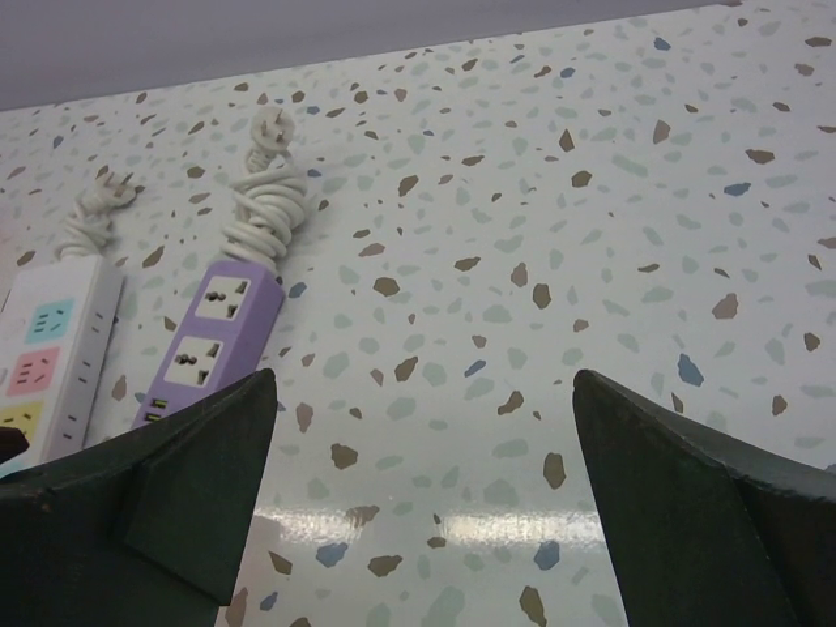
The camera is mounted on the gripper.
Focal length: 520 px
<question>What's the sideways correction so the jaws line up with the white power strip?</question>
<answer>Left by 28.0 centimeters.</answer>
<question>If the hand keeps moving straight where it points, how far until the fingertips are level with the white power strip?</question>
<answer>17.2 centimeters.</answer>
